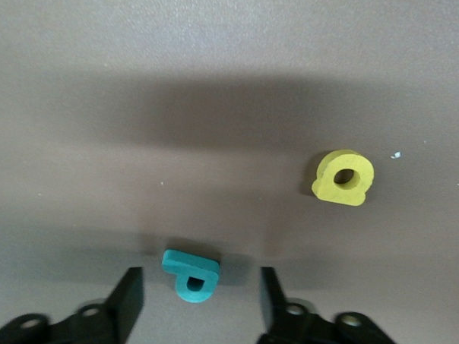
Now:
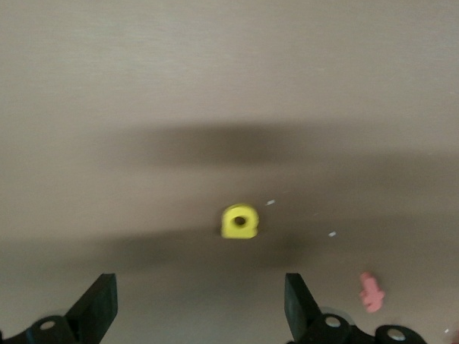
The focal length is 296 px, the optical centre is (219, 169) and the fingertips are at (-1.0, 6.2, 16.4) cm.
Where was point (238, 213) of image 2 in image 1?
[346, 165]
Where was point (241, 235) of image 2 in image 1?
[345, 198]
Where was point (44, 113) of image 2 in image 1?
out of view
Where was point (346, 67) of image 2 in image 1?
out of view
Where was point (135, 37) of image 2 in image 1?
out of view
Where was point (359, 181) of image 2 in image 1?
out of view
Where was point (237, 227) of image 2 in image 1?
[341, 186]
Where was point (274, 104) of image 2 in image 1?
out of view
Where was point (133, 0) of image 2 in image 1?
out of view
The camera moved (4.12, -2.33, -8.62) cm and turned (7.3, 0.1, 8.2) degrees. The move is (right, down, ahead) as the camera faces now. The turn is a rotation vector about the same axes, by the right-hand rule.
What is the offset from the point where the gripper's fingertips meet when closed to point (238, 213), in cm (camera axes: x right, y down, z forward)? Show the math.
In image 1: (346, 165)
Lens distortion: small
Without the rotation = (346, 165) rotated by (-7.3, -0.1, -8.2) degrees = (347, 185)
Shift in x = 347 - 238 = 109 px
Pixels from centre = 347 - 219 = 128 px
Depth = (focal length × move right - pixels from centre × move ahead) / shift = (296 × 4.12 - 128 × (-8.62)) / 109 = (1219.52 - (-1103.36)) / 109 = 2322.88 / 109 = 21.3 cm
Right of the camera = (x - centre x) × depth / focal length = (238 - 219) × 21.3 / 296 = 1.4 cm
Down from the camera = (y - centre y) × depth / focal length = (213 - 169) × 21.3 / 296 = 3.2 cm
Offset = (right, down, depth) - fingertips = (1.4, 3.2, 21.3) - (-1.0, 6.2, 16.4) = (2.4, -3.0, 4.9) cm
Between the fingers? no
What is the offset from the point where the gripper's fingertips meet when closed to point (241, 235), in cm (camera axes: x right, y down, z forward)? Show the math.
In image 1: (345, 198)
Lens distortion: small
Without the rotation = (345, 198) rotated by (-7.3, -0.1, -8.2) degrees = (352, 218)
Shift in x = 352 - 241 = 111 px
Pixels from centre = 352 - 219 = 133 px
Depth = (focal length × move right - pixels from centre × move ahead) / shift = (296 × 4.12 - 133 × (-8.62)) / 111 = (1219.52 - (-1146.46)) / 111 = 2365.98 / 111 = 21.3 cm
Right of the camera = (x - centre x) × depth / focal length = (241 - 219) × 21.3 / 296 = 1.6 cm
Down from the camera = (y - centre y) × depth / focal length = (235 - 169) × 21.3 / 296 = 4.7 cm
Offset = (right, down, depth) - fingertips = (1.6, 4.7, 21.3) - (-1.0, 6.2, 16.4) = (2.6, -1.5, 4.9) cm
Between the fingers? no
